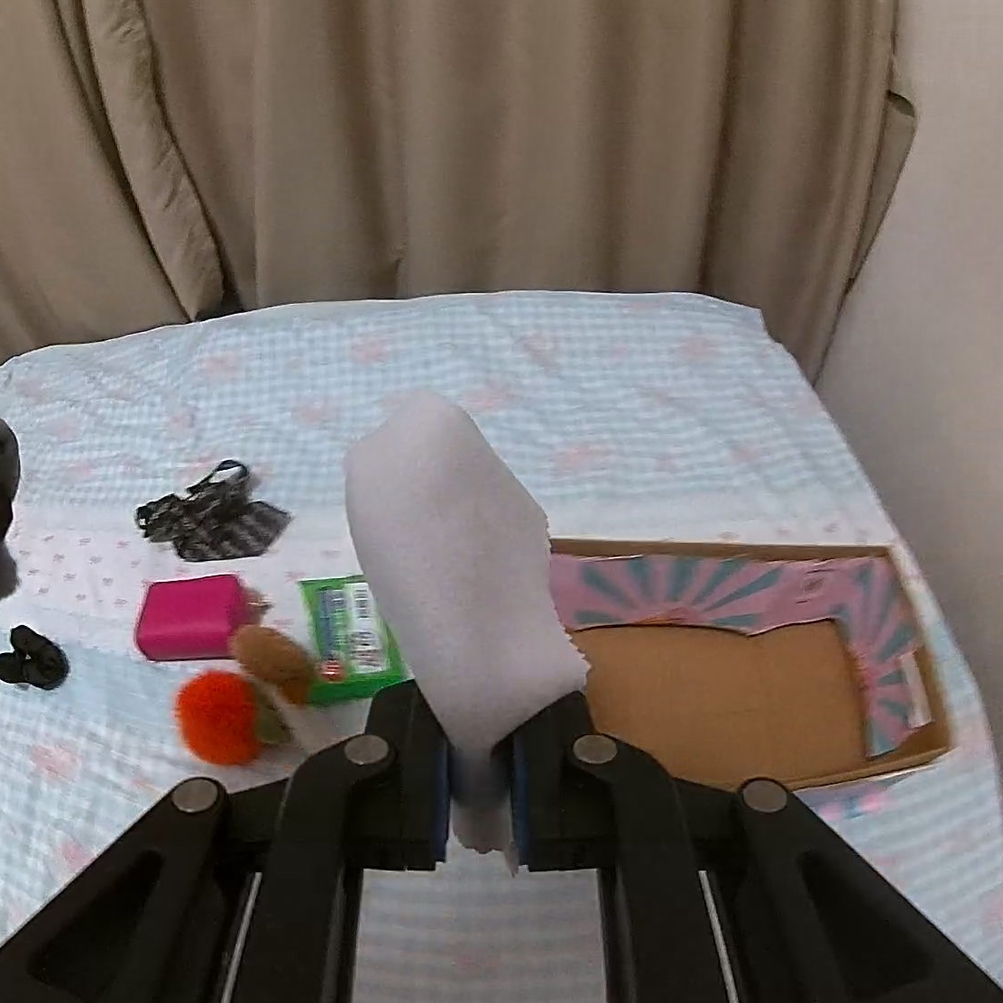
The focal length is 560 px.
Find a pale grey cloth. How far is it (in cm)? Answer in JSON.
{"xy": [464, 579], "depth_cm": 9.2}
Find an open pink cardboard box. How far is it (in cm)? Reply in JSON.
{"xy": [752, 660], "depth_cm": 37.6}
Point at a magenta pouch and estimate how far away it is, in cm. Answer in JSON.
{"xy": [188, 615], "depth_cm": 40.1}
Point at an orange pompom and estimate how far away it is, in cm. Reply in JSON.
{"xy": [220, 714], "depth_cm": 33.5}
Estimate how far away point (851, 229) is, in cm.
59.6
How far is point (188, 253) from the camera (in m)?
0.710
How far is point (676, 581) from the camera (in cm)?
36.6
